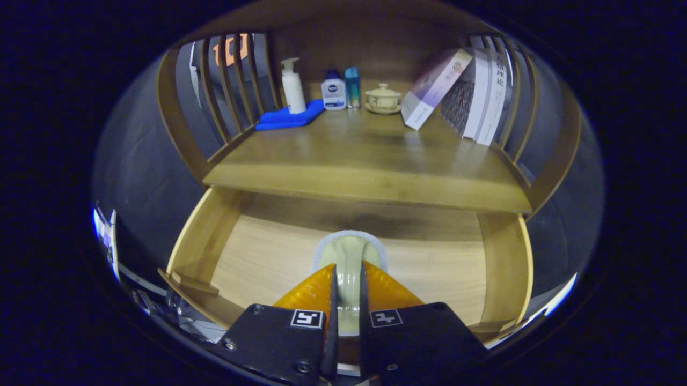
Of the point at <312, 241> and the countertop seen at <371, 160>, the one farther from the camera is the point at <312, 241>.
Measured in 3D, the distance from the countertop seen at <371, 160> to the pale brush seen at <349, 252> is 14.0 centimetres.
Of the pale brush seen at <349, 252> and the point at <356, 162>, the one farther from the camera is the point at <356, 162>.
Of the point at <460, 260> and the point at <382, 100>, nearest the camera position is the point at <460, 260>.
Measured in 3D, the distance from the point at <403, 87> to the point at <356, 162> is 32.1 centimetres.
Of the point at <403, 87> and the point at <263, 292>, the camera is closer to the point at <263, 292>.
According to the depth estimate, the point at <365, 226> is 28.4 centimetres from the camera.
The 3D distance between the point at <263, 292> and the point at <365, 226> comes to 21.4 centimetres.
